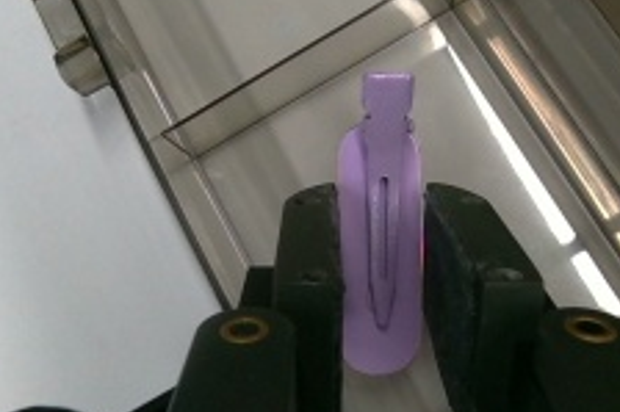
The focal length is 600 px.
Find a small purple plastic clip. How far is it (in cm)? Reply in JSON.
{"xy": [380, 200], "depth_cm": 9.5}
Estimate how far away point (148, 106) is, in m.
0.131
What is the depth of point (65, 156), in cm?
13.4
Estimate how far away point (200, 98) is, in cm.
13.3
